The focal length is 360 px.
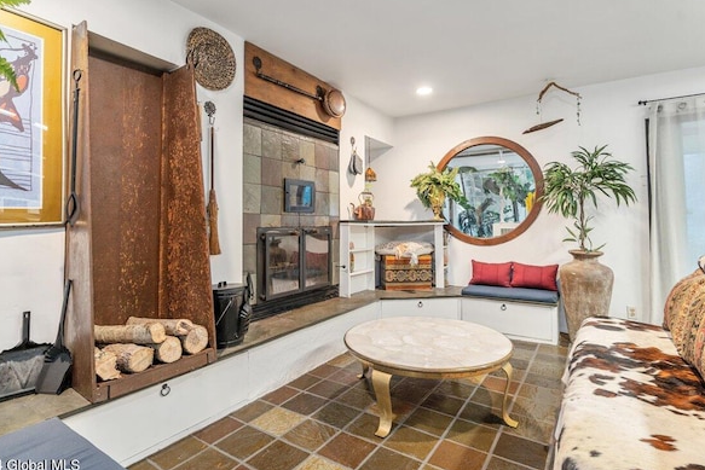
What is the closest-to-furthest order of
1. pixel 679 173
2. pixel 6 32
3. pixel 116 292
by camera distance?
pixel 6 32 < pixel 116 292 < pixel 679 173

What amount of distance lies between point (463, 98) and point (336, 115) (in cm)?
156

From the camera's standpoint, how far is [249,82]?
2.90 m

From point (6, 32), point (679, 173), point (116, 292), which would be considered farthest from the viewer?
point (679, 173)

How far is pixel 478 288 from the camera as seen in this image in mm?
4037

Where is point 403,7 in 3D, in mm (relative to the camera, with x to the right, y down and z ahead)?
(344, -1548, 2444)

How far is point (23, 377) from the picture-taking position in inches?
66.9

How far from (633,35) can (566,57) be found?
47 centimetres

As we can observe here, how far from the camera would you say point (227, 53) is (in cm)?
269

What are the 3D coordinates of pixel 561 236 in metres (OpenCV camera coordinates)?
(2.30, 0.01, 4.04)

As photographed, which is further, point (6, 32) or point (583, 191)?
point (583, 191)

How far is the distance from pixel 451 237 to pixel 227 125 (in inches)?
121

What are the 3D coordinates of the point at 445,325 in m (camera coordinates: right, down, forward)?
(0.69, 0.67, 2.71)

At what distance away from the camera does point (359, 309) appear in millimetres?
3593

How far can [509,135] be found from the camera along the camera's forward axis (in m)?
4.31

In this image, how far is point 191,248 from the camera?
222 centimetres

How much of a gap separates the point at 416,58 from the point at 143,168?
241 centimetres

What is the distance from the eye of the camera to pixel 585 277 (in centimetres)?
342

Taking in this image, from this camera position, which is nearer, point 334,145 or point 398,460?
point 398,460

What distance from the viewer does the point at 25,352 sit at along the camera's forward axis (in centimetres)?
172

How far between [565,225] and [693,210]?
1021mm

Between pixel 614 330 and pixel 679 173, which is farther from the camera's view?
pixel 679 173

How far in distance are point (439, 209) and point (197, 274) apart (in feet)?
10.2
